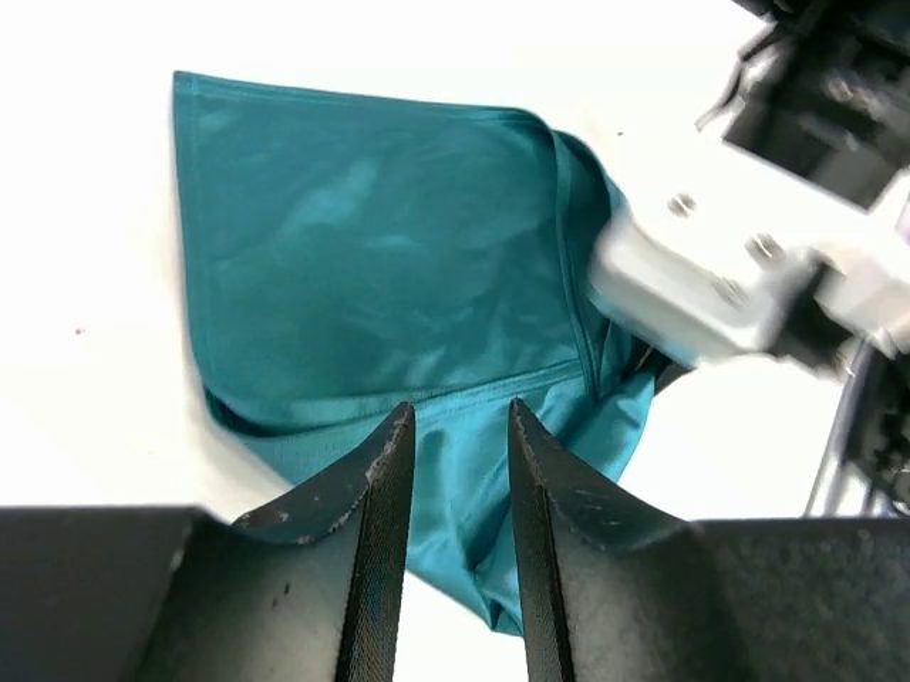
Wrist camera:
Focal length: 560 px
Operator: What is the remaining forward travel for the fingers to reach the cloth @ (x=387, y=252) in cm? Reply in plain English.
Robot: To be level with the cloth @ (x=387, y=252), the gripper must still advance 11.6 centimetres.
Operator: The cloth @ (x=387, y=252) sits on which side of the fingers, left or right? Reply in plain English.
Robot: Relative to the gripper, the cloth @ (x=387, y=252) is on the left.
